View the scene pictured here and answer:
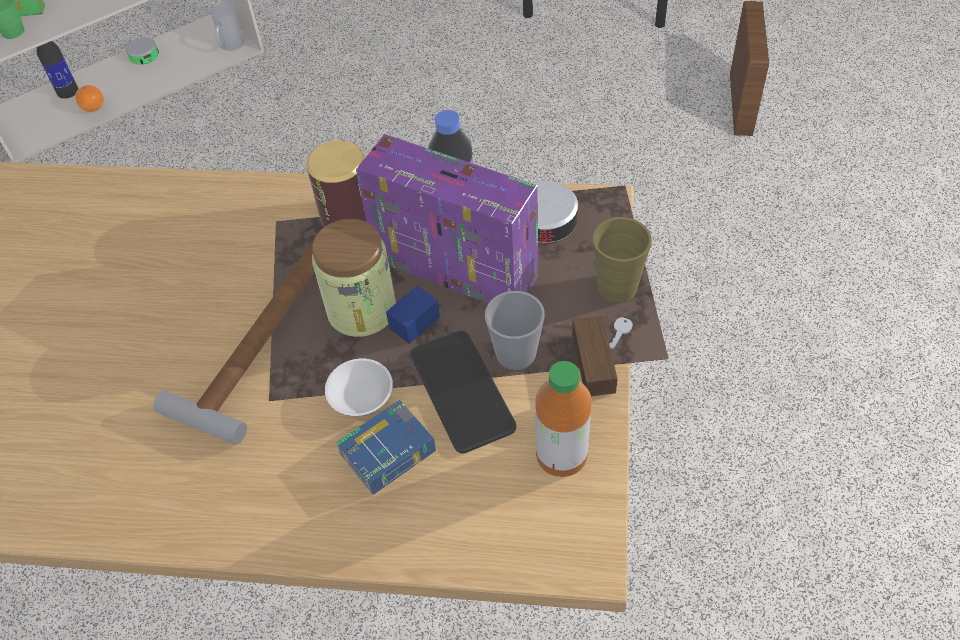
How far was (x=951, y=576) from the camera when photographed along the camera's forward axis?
186.2cm

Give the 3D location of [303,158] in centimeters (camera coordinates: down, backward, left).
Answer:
(-42.0, -260.8, 45.9)

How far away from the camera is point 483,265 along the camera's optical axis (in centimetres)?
118.8

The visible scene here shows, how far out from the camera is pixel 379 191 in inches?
46.30

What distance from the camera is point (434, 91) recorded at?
2.74 m

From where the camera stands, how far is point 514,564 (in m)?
1.04

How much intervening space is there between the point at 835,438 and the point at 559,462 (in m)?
1.17

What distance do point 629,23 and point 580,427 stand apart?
2.10 meters

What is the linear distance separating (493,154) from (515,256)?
147.0 cm

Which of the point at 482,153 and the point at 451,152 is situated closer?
the point at 451,152

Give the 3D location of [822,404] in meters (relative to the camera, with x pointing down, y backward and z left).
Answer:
(0.176, -2.094, -0.715)

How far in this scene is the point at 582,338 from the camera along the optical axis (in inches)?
46.07

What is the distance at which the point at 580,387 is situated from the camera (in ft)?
3.30

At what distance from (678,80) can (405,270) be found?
5.491ft

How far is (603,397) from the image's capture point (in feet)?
3.80

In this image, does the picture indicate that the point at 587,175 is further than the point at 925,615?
Yes

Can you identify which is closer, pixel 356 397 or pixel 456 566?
pixel 456 566
